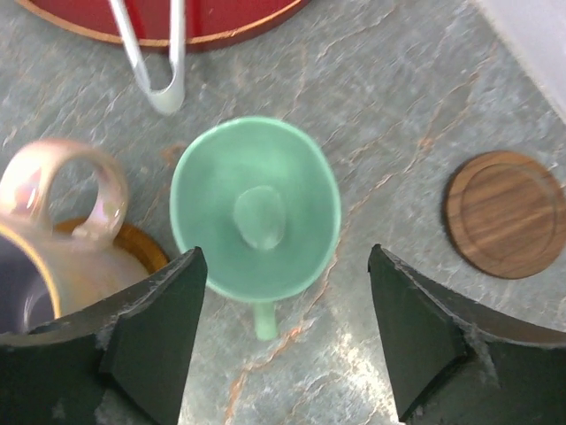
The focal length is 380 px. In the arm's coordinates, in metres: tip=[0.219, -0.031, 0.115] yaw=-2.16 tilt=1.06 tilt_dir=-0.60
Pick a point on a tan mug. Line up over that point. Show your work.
Tan mug: at (11, 274)
Where the gripper would land: (284, 265)
Gap right in the picture ≈ -0.153 m
Gap up in the picture ≈ -0.006 m
Picture right, in the arm's axes = (cos(yaw), sin(yaw)) = (cos(-2.16), sin(-2.16)) = (-0.556, -0.831)
Picture up, in the arm's axes = (-sin(yaw), cos(yaw)) = (0.831, -0.556)
Move = gap right · picture right + gap up · picture up = -0.153 · (-0.556, -0.831) + (-0.006) · (0.831, -0.556) = (0.080, 0.130) m
Target = tip + move = (0.219, -0.031) + (0.080, 0.130) = (0.299, 0.099) m
Length of the move = √(0.080² + 0.130²) = 0.153 m
Lined up before moving (within 0.02 m)? 0.153 ≥ 0.02, so no
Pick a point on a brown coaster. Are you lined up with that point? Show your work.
Brown coaster: at (505, 207)
Where the gripper would land: (284, 265)
Gap right in the picture ≈ 0.153 m
Gap up in the picture ≈ 0.041 m
Picture right, in the arm's axes = (cos(yaw), sin(yaw)) = (cos(-2.16), sin(-2.16)) = (-0.556, -0.831)
Picture up, in the arm's axes = (-sin(yaw), cos(yaw)) = (0.831, -0.556)
Move = gap right · picture right + gap up · picture up = 0.153 · (-0.556, -0.831) + 0.041 · (0.831, -0.556) = (-0.051, -0.150) m
Target = tip + move = (0.219, -0.031) + (-0.051, -0.150) = (0.168, -0.181) m
Length of the move = √((-0.051)² + (-0.150)²) = 0.158 m
Lined up (within 0.02 m)? 0.158 ≥ 0.02, so no
